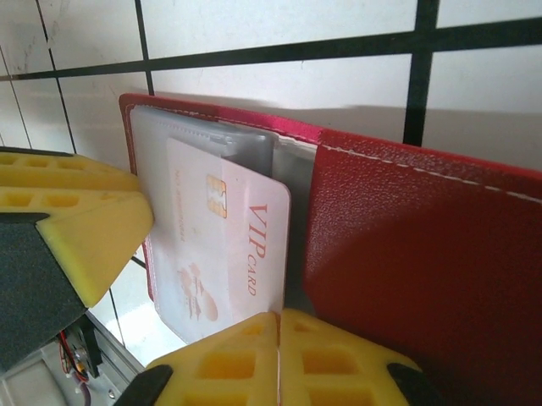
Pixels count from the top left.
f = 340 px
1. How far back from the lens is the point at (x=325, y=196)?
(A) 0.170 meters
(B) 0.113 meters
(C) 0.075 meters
C
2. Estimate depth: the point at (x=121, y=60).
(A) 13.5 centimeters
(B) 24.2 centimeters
A
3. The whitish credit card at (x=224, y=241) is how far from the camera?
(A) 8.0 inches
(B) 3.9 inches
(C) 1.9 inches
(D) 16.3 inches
B
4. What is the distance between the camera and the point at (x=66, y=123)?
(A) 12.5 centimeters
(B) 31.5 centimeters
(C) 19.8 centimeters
C
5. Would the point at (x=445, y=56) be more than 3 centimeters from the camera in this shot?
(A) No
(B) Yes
B
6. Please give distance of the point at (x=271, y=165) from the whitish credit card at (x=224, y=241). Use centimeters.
2.6 centimeters.
